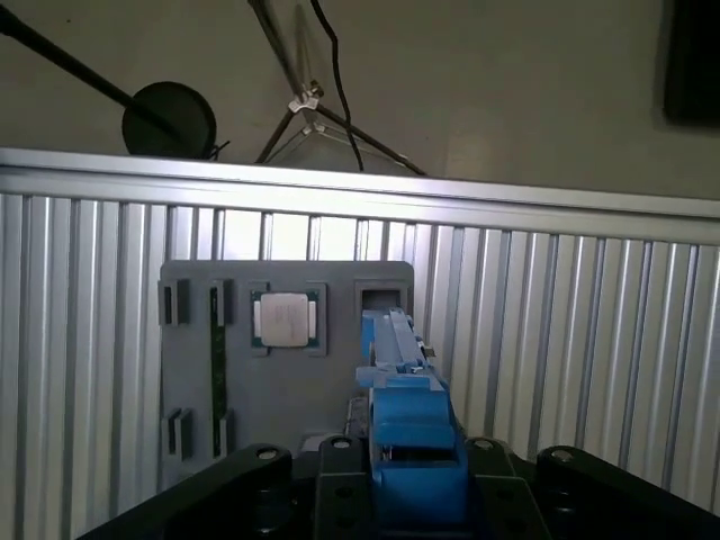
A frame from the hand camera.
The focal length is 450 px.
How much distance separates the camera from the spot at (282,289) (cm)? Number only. 36.3
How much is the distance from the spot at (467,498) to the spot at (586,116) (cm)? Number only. 131.0
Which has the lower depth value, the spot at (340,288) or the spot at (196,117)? spot at (340,288)
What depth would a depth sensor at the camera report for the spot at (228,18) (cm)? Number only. 114.8
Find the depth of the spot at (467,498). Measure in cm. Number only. 10.2
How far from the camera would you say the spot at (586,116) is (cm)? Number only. 117.5
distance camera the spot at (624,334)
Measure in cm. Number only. 38.0
